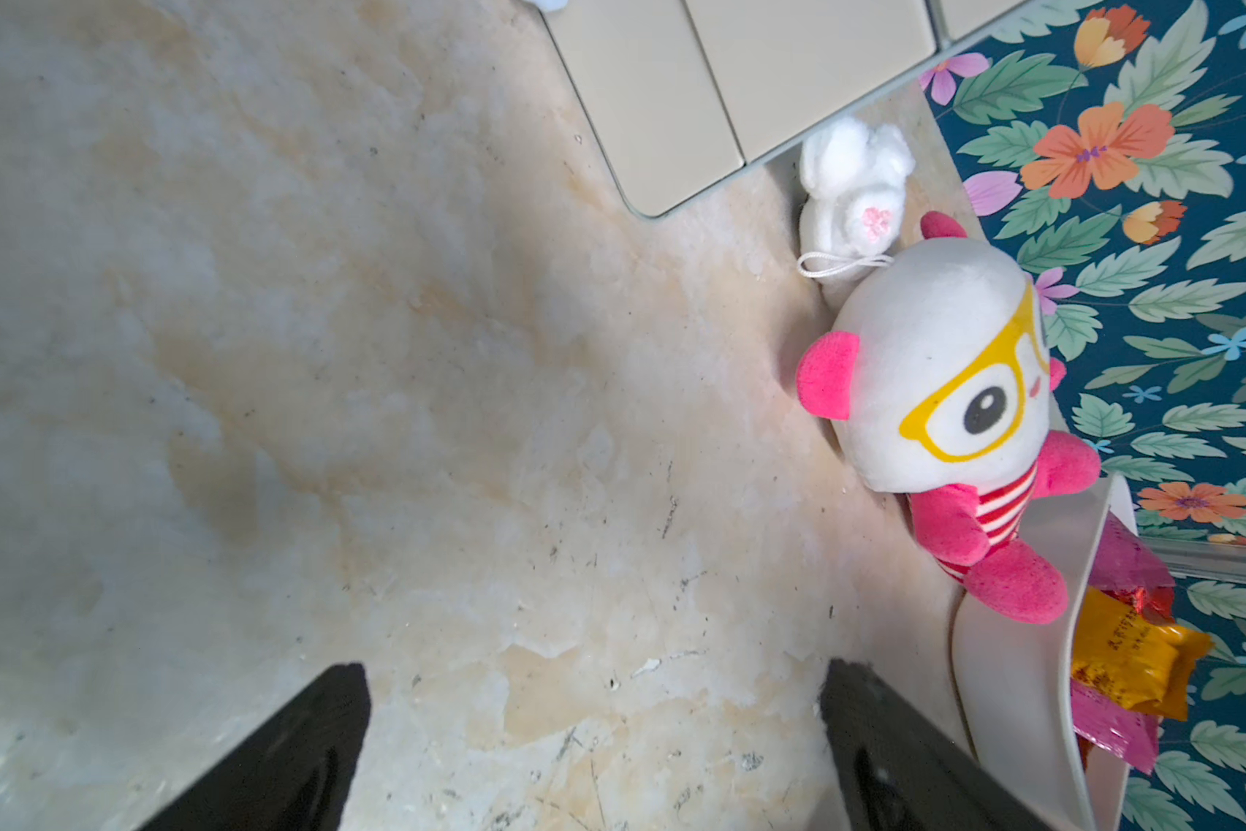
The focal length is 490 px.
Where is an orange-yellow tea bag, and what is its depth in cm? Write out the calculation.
Location: (1133, 658)
Opposite edges: (1116, 703), (1149, 623)
Size in the image = √((1149 - 1116)² + (703 - 623)²) = 87 px
Real size ≈ 4.8 cm
Depth = focal length · real size / size in the image = 490 · 4.8 / 87 = 27.0 cm
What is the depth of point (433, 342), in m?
0.15
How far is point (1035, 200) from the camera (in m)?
0.43
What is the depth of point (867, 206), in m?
0.23
